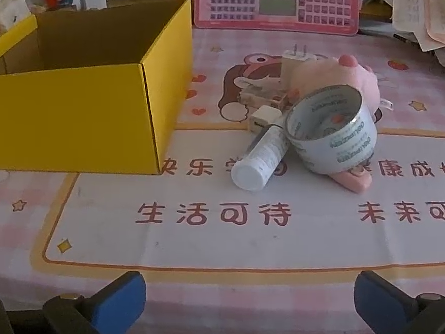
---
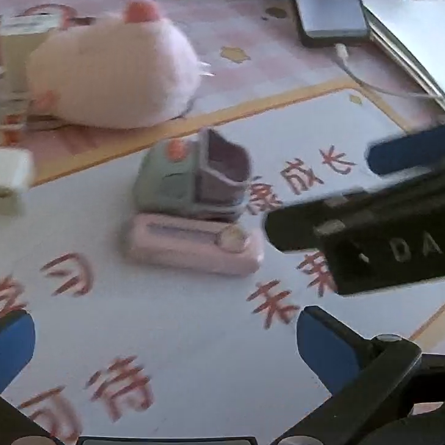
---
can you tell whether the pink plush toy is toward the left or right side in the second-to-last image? right
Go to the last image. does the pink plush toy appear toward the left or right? left
